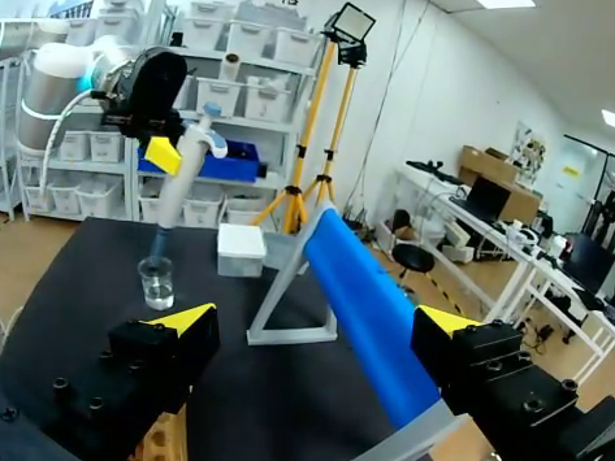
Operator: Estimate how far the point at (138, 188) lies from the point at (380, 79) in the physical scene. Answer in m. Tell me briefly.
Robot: The Euclidean distance from the point at (380, 79) to the point at (138, 188) measures 2.28 m.
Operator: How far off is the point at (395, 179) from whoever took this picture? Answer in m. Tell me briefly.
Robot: From the viewpoint of this photo, the point at (395, 179) is 2.82 m away.
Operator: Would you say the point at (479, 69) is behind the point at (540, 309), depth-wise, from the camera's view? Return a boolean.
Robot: true
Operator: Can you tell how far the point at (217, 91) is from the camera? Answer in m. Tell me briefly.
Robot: Seen from the camera, the point at (217, 91) lies at a depth of 1.45 m.
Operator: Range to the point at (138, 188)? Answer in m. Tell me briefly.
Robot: Measured from the camera, the point at (138, 188) is 1.70 m away.
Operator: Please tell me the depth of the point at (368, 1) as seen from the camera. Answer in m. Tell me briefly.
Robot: Looking through the camera, the point at (368, 1) is about 1.81 m away.
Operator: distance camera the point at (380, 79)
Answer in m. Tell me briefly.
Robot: In camera coordinates, the point at (380, 79) has a depth of 2.23 m.
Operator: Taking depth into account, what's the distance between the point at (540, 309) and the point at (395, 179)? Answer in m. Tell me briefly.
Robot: The distance of the point at (540, 309) from the point at (395, 179) is about 2.20 m.
